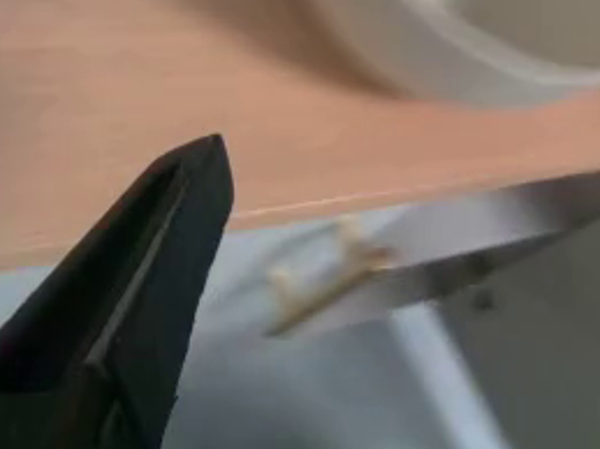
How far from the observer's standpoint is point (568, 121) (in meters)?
0.288

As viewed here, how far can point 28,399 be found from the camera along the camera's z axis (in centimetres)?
8.2

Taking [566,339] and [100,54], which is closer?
[100,54]

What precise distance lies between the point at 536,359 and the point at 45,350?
83.7cm

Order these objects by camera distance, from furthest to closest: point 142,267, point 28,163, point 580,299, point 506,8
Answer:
point 580,299 > point 506,8 > point 28,163 > point 142,267

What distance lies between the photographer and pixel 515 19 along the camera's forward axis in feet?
0.939

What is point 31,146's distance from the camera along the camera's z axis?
19.9 centimetres

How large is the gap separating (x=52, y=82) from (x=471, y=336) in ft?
2.651

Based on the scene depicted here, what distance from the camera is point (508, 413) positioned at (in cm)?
93.2

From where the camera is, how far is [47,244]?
0.192 metres

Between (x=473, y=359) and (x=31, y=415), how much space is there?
92.1cm

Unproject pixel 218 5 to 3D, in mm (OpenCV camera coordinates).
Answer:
(-24, -67, 238)

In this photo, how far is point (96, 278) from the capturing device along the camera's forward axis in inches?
3.81

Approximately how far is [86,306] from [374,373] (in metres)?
0.992

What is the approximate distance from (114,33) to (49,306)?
0.469 ft

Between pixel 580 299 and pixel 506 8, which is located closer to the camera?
pixel 506 8

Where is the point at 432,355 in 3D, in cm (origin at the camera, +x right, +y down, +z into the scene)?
(19.5, 19.2, 110.2)

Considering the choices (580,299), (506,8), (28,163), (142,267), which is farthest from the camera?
(580,299)

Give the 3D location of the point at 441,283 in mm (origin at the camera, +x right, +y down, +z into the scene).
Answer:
(183, 76, 963)

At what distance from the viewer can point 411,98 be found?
257 mm

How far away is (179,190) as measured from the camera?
10.9 centimetres

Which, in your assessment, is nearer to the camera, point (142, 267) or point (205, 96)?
point (142, 267)
